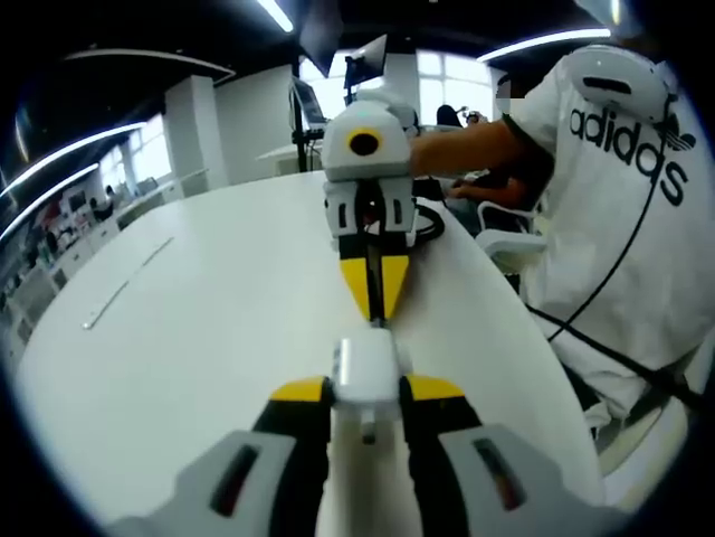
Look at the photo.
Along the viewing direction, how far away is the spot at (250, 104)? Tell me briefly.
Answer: Along the camera's viewing axis, the spot at (250, 104) is 3771 mm out.
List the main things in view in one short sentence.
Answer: There are two grippers with yellow tips, a small white object held between them, a white table, a thin white stick, a person in a white adidas shirt, black cables, chairs and monitors.
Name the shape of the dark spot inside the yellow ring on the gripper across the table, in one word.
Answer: Round
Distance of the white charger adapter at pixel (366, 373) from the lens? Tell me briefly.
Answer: The distance between the lens and the white charger adapter at pixel (366, 373) is 105 mm.
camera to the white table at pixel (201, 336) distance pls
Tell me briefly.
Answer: The camera sees the white table at pixel (201, 336) at a depth of 175 mm.
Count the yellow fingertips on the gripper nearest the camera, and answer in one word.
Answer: Two
